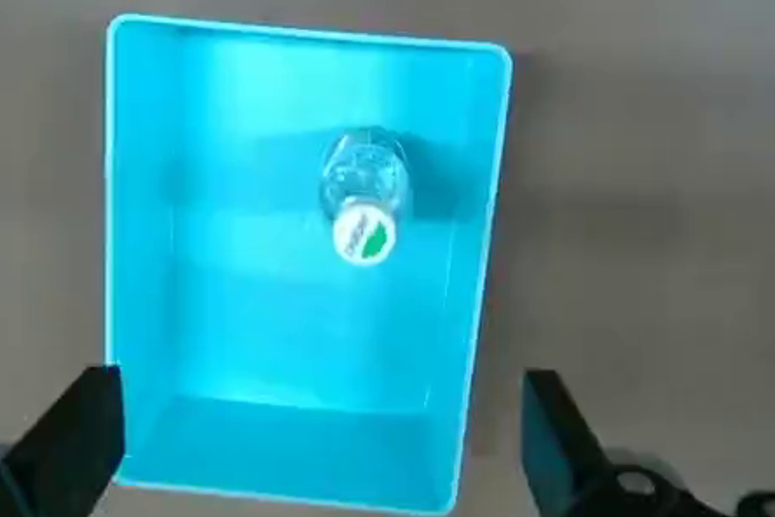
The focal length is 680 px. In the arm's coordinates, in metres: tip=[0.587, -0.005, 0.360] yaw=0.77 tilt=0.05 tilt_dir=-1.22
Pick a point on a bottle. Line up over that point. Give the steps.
Bottle: pixel (365, 177)
Spot straight below the gripper: (364, 169)
Error right in the image ≈ 0.001 m
Error up in the image ≈ -0.004 m
Image right, in the arm's axes = (cos(yaw), sin(yaw)) = (cos(0.77), sin(0.77)) = (0.718, 0.696)
Image up, in the arm's axes = (-sin(yaw), cos(yaw)) = (-0.696, 0.718)
Move = error right × image right + error up × image up = 0.001 × (0.718, 0.696) + (-0.004) × (-0.696, 0.718) = (0.004, -0.002) m
Target = tip + move = (0.587, -0.005) + (0.004, -0.002) = (0.591, -0.007) m
Distance to move = √(0.004² + (-0.002)²) = 0.004 m
Lined up to begin with (within 0.02 m)? 0.004 < 0.02, so yes
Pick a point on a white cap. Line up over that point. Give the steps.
White cap: pixel (365, 233)
Spot straight below the gripper: (364, 169)
Error right in the image ≈ 0.002 m
Error up in the image ≈ -0.020 m
Image right, in the arm's axes = (cos(yaw), sin(yaw)) = (cos(0.77), sin(0.77)) = (0.718, 0.696)
Image up, in the arm's axes = (-sin(yaw), cos(yaw)) = (-0.696, 0.718)
Move = error right × image right + error up × image up = 0.002 × (0.718, 0.696) + (-0.020) × (-0.696, 0.718) = (0.015, -0.013) m
Target = tip + move = (0.587, -0.005) + (0.015, -0.013) = (0.602, -0.018) m
Distance to move = √(0.015² + (-0.013)²) = 0.01985 m
Lined up to begin with (within 0.02 m)? 0.01985 < 0.02, so yes
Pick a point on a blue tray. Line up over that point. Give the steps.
Blue tray: pixel (292, 372)
Spot straight below the gripper: (364, 169)
Error right in the image ≈ -0.066 m
Error up in the image ≈ -0.192 m
Image right, in the arm's axes = (cos(yaw), sin(yaw)) = (cos(0.77), sin(0.77)) = (0.718, 0.696)
Image up, in the arm's axes = (-sin(yaw), cos(yaw)) = (-0.696, 0.718)
Move = error right × image right + error up × image up = -0.066 × (0.718, 0.696) + (-0.192) × (-0.696, 0.718) = (0.086, -0.184) m
Target = tip + move = (0.587, -0.005) + (0.086, -0.184) = (0.673, -0.189) m
Distance to move = √(0.086² + (-0.184)²) = 0.203 m
Lined up to begin with (within 0.02 m)? 0.203 ≥ 0.02, so no
